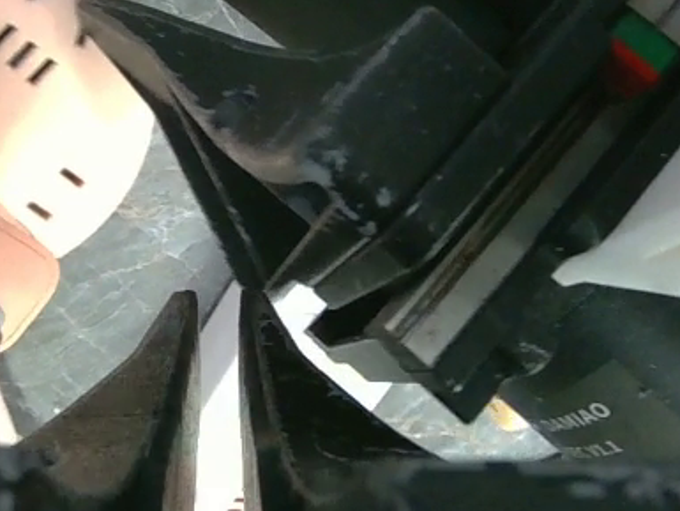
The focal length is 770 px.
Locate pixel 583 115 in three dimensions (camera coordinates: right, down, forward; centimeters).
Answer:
(2.6, -1.5, 8.7)

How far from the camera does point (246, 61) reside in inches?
4.84

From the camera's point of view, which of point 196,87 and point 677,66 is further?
point 196,87

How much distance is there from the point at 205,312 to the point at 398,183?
0.22 meters

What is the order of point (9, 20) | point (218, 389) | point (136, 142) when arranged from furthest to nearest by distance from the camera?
point (218, 389)
point (136, 142)
point (9, 20)

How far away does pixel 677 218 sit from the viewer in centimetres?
7.1

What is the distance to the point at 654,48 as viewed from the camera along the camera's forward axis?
3.34 inches

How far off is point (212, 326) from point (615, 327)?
18.9 centimetres

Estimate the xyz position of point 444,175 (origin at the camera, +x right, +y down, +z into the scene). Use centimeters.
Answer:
(1.0, -0.8, 7.7)

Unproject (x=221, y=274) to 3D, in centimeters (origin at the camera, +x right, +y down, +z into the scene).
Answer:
(-4.4, 0.7, 27.9)

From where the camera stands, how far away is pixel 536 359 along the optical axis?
0.289 ft

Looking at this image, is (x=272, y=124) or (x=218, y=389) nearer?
(x=272, y=124)

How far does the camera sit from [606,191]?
0.261ft

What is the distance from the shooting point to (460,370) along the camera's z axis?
8.3 cm

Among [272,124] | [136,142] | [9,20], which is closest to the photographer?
[272,124]

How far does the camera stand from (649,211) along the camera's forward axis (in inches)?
2.99

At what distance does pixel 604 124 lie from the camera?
0.09m

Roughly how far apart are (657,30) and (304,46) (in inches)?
3.73

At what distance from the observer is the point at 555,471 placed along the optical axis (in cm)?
3.7

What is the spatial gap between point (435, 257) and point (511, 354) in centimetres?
1.4

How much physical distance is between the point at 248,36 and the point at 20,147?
0.08m

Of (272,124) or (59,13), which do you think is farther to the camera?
(59,13)
